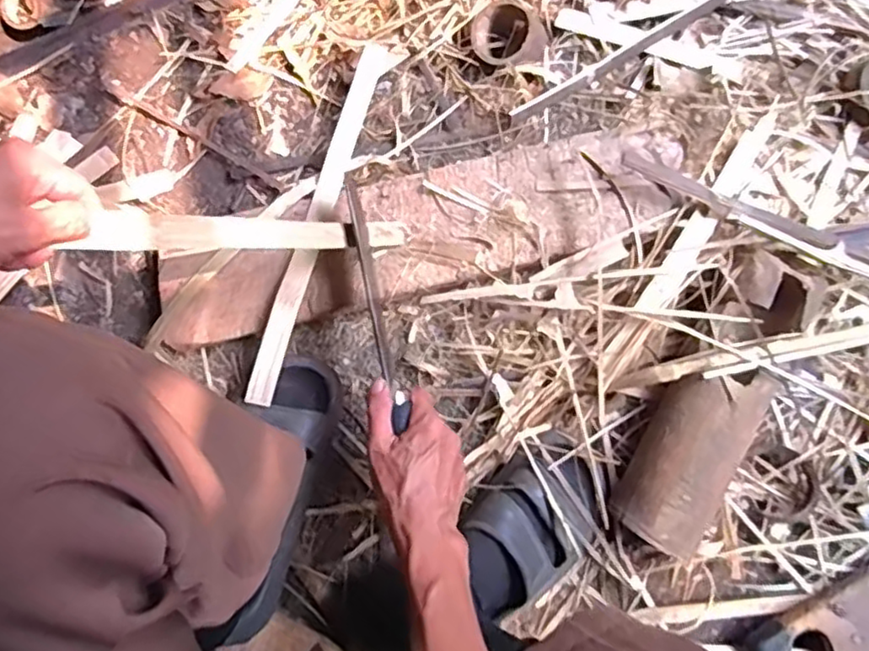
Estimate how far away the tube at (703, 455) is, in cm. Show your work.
Opposite edges: (754, 373), (662, 553)
Actual size ≈ 19.0 cm
Size in the image = √((754 - 662)² + (553 - 373)²) = 202 px
Focal length ≈ 660 px
Distance from the camera = focal length · actual size / size in the image = 660 · 19.0 / 202 = 62.1 cm
